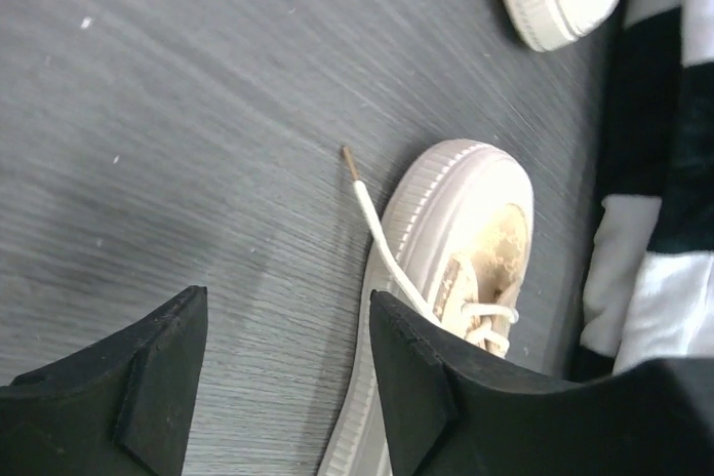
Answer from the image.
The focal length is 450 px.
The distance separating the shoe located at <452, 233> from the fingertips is 0.102 meters.
